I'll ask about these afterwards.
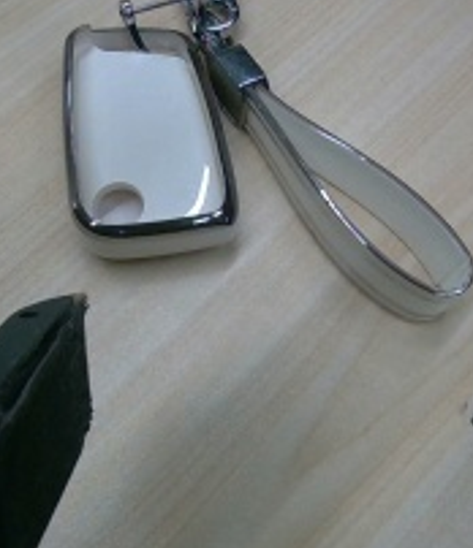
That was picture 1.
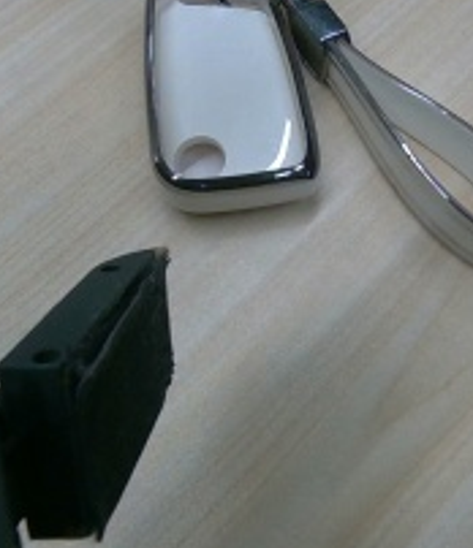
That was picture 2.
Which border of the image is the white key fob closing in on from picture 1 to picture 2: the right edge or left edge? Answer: right edge
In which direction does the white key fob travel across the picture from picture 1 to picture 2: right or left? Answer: right
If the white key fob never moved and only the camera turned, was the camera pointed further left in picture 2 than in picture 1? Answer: yes
